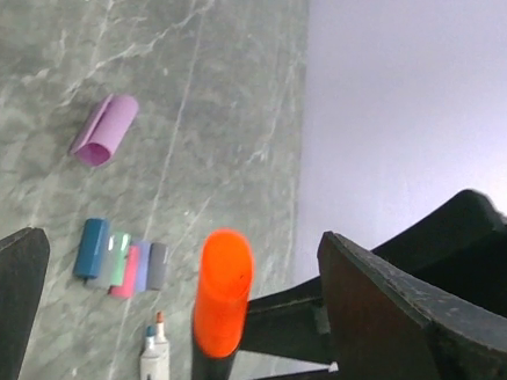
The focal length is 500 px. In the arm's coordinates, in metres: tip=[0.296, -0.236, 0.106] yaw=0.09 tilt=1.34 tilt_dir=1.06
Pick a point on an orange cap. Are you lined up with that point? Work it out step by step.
Orange cap: pixel (222, 290)
Going straight down, the gripper lands at: (181, 242)
Offset right in the image ≈ 0.001 m
Offset up in the image ≈ -0.013 m
Image right, in the arm's axes = (cos(yaw), sin(yaw)) = (cos(0.09), sin(0.09)) = (0.996, 0.090)
Image up, in the arm's axes = (-sin(yaw), cos(yaw)) = (-0.090, 0.996)
Move = offset right × image right + offset up × image up = 0.001 × (0.996, 0.090) + (-0.013) × (-0.090, 0.996) = (0.002, -0.013) m
New position = tip + move = (0.296, -0.236) + (0.002, -0.013) = (0.298, -0.249) m
Length of the move = √(0.002² + (-0.013)²) = 0.013 m
Lined up (within 0.02 m)? 0.013 < 0.02, so yes
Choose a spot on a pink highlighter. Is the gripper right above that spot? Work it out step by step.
Pink highlighter: pixel (122, 291)
Going straight down, the gripper lands at: (181, 242)
Offset right in the image ≈ 0.115 m, ignoring height (the point only appears left of the landing spot because of the viewpoint)
Offset up in the image ≈ -0.038 m
Image right, in the arm's axes = (cos(yaw), sin(yaw)) = (cos(0.09), sin(0.09)) = (0.996, 0.090)
Image up, in the arm's axes = (-sin(yaw), cos(yaw)) = (-0.090, 0.996)
Move = offset right × image right + offset up × image up = 0.115 × (0.996, 0.090) + (-0.038) × (-0.090, 0.996) = (0.118, -0.027) m
New position = tip + move = (0.296, -0.236) + (0.118, -0.027) = (0.414, -0.263) m
Length of the move = √(0.118² + (-0.027)²) = 0.121 m
Lined up (within 0.02 m)? 0.121 ≥ 0.02, so no
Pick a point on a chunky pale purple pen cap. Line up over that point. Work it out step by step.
Chunky pale purple pen cap: pixel (109, 122)
Going straight down, the gripper lands at: (181, 242)
Offset right in the image ≈ 0.078 m, ignoring height (the point only appears left of the landing spot because of the viewpoint)
Offset up in the image ≈ 0.053 m
Image right, in the arm's axes = (cos(yaw), sin(yaw)) = (cos(0.09), sin(0.09)) = (0.996, 0.090)
Image up, in the arm's axes = (-sin(yaw), cos(yaw)) = (-0.090, 0.996)
Move = offset right × image right + offset up × image up = 0.078 × (0.996, 0.090) + 0.053 × (-0.090, 0.996) = (0.073, 0.060) m
New position = tip + move = (0.296, -0.236) + (0.073, 0.060) = (0.369, -0.176) m
Length of the move = √(0.073² + 0.060²) = 0.094 m
Already lined up (within 0.02 m)? 0.094 ≥ 0.02, so no
